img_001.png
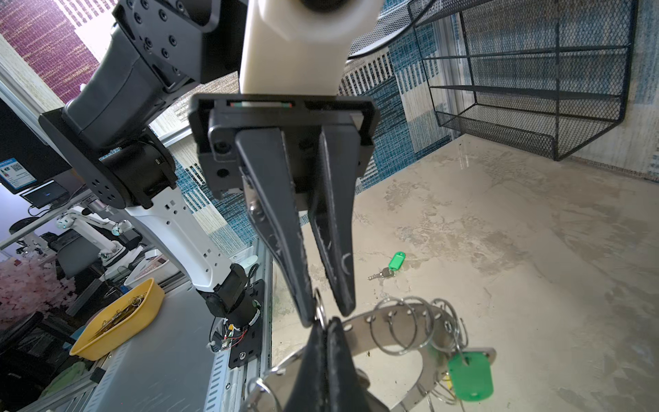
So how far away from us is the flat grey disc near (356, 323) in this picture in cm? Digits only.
10.3
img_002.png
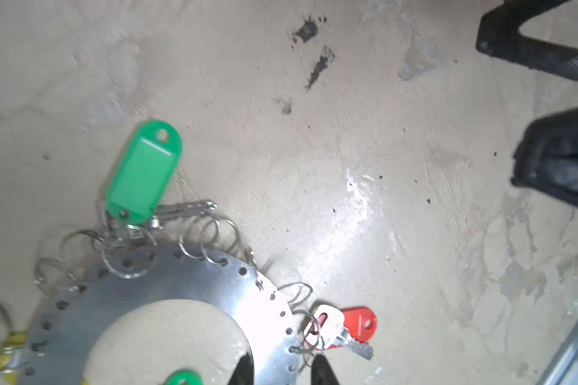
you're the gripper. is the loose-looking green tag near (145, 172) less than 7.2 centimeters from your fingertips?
no
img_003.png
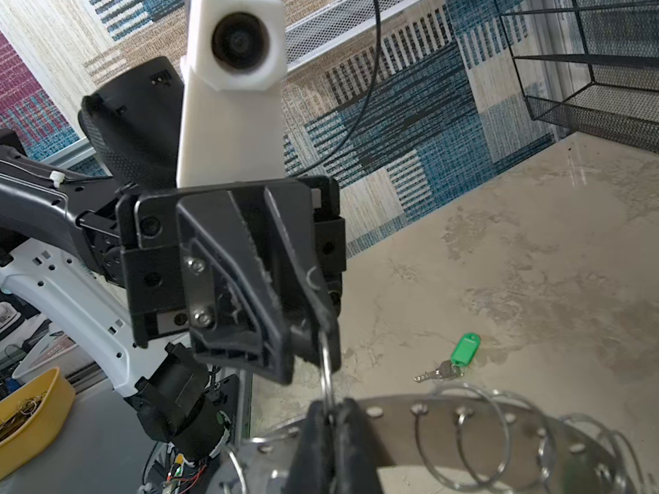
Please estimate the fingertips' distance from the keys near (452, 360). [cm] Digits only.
40.2
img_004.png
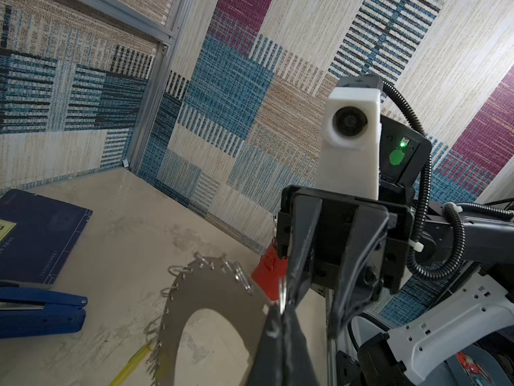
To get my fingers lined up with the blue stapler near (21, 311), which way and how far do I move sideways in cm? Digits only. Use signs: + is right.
-32.6
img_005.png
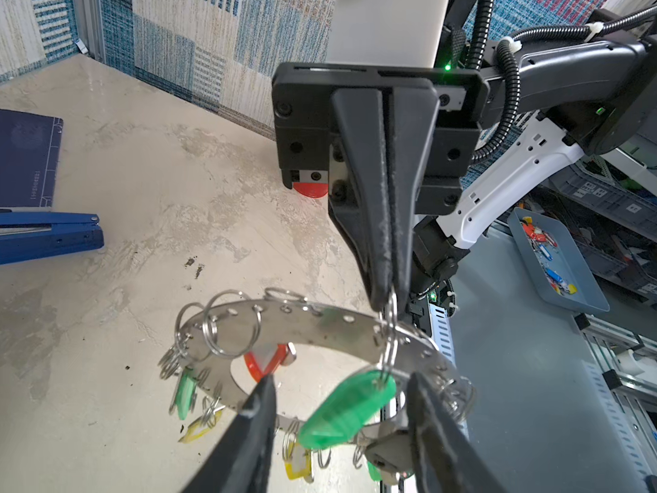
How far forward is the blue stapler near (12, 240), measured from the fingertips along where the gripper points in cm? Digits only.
23.4
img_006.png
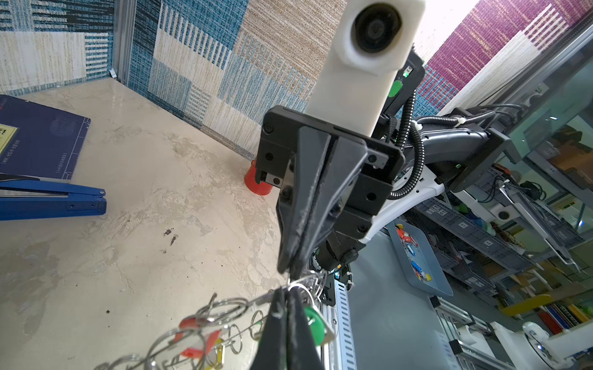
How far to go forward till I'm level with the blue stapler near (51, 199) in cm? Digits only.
21.0
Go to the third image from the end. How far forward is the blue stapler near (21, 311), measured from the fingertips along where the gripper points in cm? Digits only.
13.7
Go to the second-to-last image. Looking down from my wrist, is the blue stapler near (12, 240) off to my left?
yes
